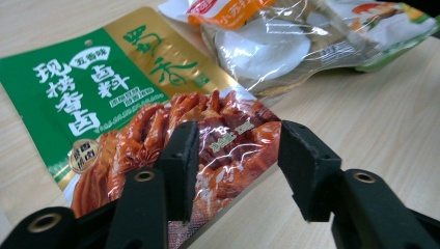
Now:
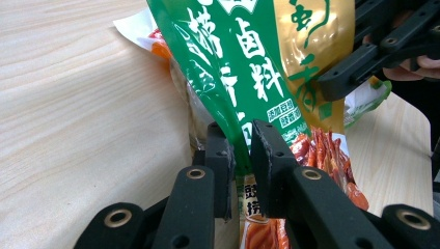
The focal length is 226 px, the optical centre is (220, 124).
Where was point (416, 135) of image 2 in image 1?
out of view
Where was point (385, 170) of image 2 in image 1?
[435, 108]
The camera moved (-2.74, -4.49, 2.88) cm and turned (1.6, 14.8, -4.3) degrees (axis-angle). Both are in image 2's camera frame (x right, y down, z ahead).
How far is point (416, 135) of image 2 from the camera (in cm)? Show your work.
Same point in image 1: out of view, so can't triangulate
Depth ≈ 30.1 cm
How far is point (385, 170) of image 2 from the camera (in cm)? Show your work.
Same point in image 1: (435, 108)
Lens distortion: small
With the camera's turn undone = (435, 108) rotated by (-1.6, -14.8, 4.3) degrees = (344, 128)
Parallax in y = 128 - 170 = -42 px
Pixels from centre = 128 - 124 = 4 px
Depth = (focal length × move down - pixels from centre × move ahead) / parallax = (226 × (-4.49) - 4 × 2.88) / (-42) = (-1014.74 - 11.52) / (-42) = -1026.26 / (-42) = 24.4 cm
